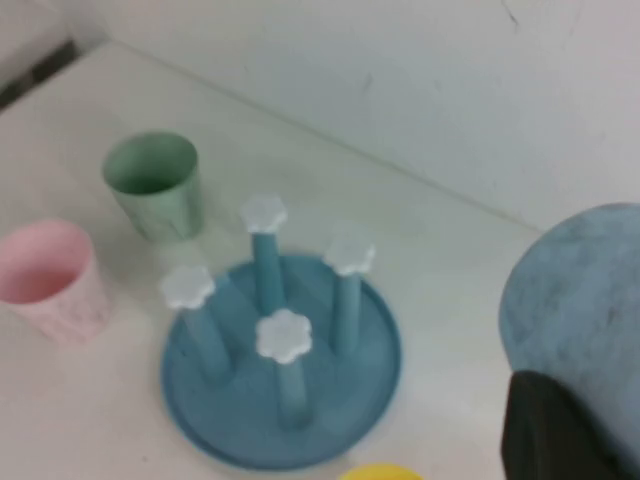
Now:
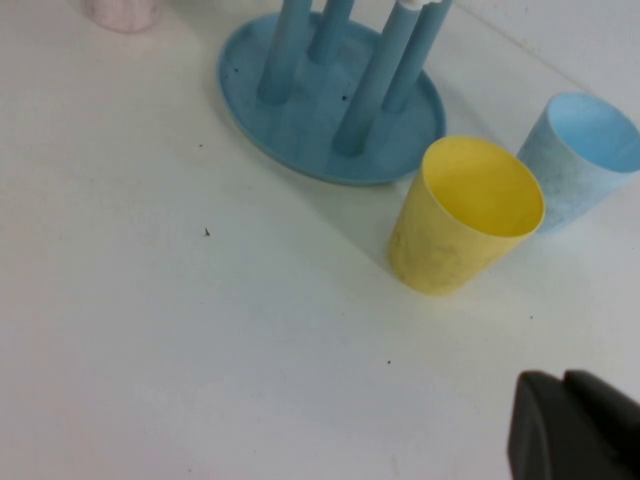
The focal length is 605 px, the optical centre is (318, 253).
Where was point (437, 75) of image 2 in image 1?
[396, 280]
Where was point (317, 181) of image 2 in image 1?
[265, 471]
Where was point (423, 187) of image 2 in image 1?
out of view
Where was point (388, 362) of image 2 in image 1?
out of view
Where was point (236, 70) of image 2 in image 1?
[183, 352]
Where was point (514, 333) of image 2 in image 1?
out of view
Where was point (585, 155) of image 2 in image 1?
hidden
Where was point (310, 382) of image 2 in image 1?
out of view
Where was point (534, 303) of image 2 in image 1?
out of view
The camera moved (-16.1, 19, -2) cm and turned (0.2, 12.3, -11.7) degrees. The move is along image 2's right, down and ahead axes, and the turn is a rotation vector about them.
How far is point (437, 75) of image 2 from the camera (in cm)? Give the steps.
Match in image 1: (396, 280)
Lens distortion: small
Without the rotation = (396, 280) rotated by (-0.2, -12.3, 11.7) degrees = (259, 284)
Shift in y = 284 - 75 = 209 px
Pixels from centre = 284 - 253 = 31 px
Depth = (focal length * move down - pixels from centre * move ahead) / shift = (605 * 19 - 31 * (-2)) / 209 = (11495 - (-62)) / 209 = 11557 / 209 = 55.3 cm
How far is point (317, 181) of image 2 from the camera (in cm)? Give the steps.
Match in image 1: (265, 471)
Lens distortion: small
Without the rotation = (265, 471) rotated by (-0.2, -12.3, 11.7) degrees = (83, 455)
Shift in y = 455 - 181 = 274 px
Pixels from centre = 455 - 253 = 202 px
Depth = (focal length * move down - pixels from centre * move ahead) / shift = (605 * 19 - 202 * (-2)) / 274 = (11495 - (-404)) / 274 = 11899 / 274 = 43.4 cm
